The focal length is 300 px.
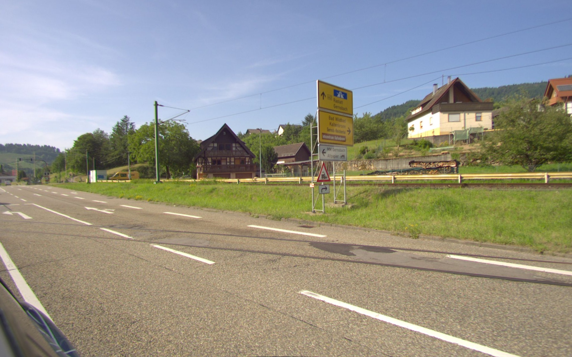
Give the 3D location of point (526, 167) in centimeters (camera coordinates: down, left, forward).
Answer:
(-85, -2243, 2724)

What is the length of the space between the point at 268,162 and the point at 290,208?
33.1m

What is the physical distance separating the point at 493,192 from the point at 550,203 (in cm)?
179

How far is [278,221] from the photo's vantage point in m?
10.9

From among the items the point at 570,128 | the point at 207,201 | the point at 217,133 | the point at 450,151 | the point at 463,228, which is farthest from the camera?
the point at 217,133

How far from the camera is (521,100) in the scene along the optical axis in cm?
2326

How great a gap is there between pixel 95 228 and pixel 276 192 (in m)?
8.27

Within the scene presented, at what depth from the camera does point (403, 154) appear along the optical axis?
4284cm

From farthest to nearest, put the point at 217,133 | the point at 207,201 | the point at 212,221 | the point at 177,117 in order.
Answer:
the point at 217,133
the point at 177,117
the point at 207,201
the point at 212,221

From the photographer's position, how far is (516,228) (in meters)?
7.08

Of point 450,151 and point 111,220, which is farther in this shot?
point 450,151

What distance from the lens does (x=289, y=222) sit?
34.7 ft

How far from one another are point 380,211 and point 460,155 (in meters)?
31.8

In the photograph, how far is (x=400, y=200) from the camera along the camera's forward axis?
1098 centimetres

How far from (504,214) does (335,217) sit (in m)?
4.79

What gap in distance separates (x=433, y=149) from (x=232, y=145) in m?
31.4

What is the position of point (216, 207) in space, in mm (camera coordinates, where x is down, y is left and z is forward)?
(1416, 3182, 14456)

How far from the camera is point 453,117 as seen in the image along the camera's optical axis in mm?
50292

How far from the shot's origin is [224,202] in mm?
15778

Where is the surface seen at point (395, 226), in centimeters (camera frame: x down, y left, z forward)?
(132, -316, 821)

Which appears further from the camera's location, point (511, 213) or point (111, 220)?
point (111, 220)

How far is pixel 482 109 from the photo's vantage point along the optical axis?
49803mm

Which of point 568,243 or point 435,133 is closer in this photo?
point 568,243
